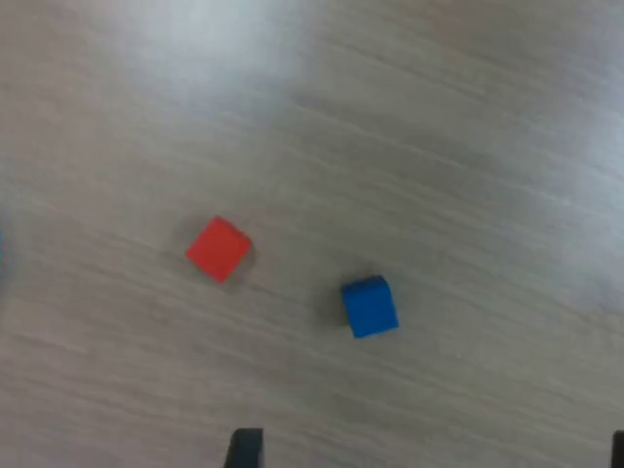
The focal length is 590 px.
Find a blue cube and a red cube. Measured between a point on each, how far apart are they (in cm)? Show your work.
Blue cube: at (367, 297), depth ≈ 31.7 cm
Red cube: at (221, 246), depth ≈ 31.2 cm
Difference in the image plane ≈ 8.2 cm
Depth difference = 31.7 - 31.2 = 0.5 cm
Total distance = sqrt(difference in the image plane^2 + depth difference^2) = sqrt(8.2^2 + 0.5^2) = 8.2 cm
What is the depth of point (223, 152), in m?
0.332
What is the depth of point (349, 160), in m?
0.335
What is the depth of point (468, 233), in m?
0.342
